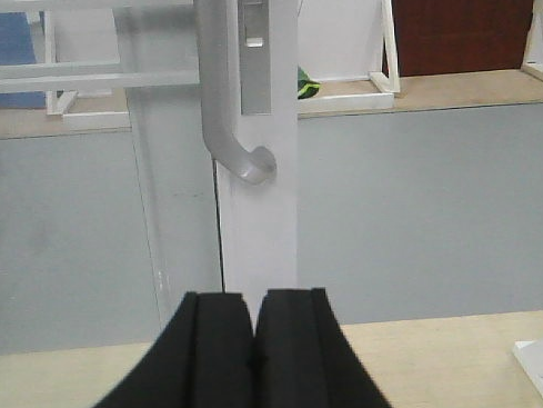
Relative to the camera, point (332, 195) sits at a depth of 205 centimetres.
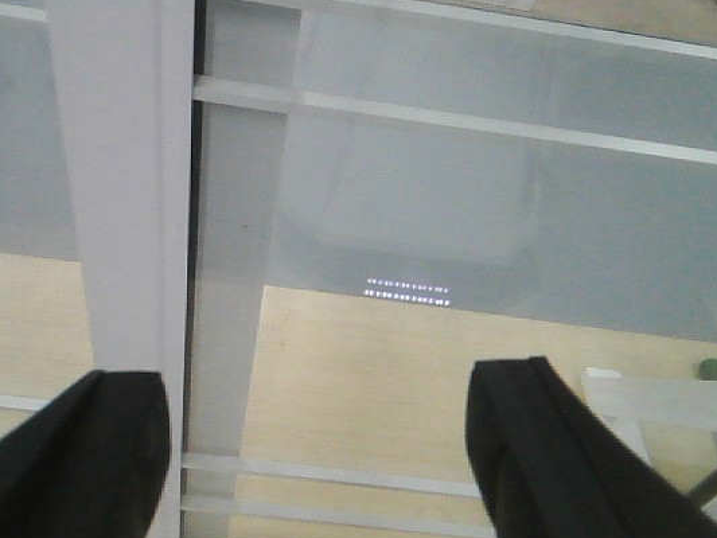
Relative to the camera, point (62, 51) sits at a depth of 36 centimetres.
